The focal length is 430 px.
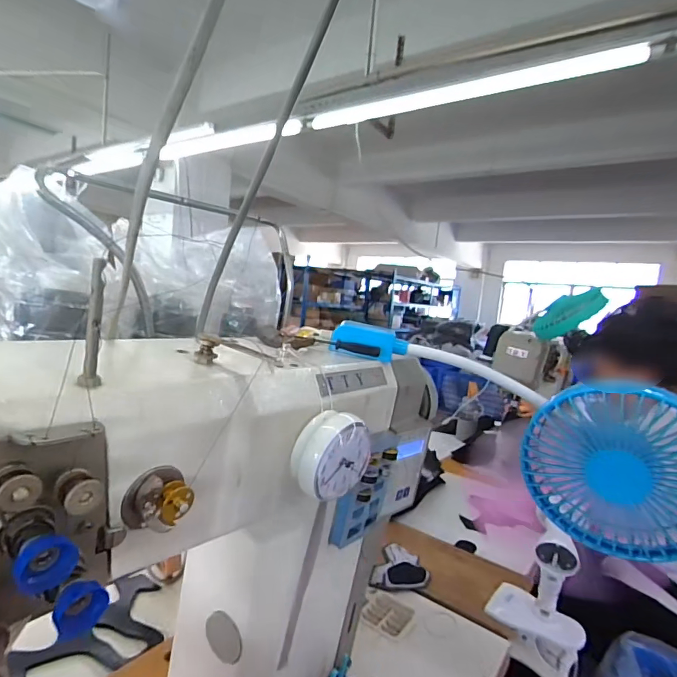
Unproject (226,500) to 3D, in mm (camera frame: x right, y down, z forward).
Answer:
(-81, 117, 309)

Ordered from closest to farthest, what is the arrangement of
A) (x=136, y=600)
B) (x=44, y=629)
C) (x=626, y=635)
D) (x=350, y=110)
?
(x=44, y=629)
(x=136, y=600)
(x=626, y=635)
(x=350, y=110)

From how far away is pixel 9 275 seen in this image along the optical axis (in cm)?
32.6

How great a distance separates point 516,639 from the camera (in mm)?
692

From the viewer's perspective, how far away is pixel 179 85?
0.21 meters

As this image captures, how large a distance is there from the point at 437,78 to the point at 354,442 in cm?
149.7

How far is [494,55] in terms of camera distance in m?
1.28

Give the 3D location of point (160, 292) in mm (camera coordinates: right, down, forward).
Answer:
(-172, -45, 413)

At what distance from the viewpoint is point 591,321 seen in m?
1.15

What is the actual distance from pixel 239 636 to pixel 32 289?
0.36m

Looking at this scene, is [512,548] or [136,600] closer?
[136,600]

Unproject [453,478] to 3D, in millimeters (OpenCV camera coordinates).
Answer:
(357, 435, 1329)

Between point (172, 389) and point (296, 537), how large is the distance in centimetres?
21.3

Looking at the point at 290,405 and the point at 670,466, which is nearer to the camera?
the point at 290,405

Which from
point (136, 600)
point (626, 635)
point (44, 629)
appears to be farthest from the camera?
point (626, 635)

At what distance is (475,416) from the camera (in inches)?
80.24

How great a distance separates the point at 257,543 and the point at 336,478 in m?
0.10

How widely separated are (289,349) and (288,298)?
15.9 cm

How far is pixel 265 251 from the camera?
528 millimetres

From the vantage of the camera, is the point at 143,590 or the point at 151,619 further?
the point at 143,590

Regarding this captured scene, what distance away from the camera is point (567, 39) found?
3.617 feet

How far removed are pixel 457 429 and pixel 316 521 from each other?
70.92 inches

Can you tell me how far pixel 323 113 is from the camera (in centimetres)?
191.9
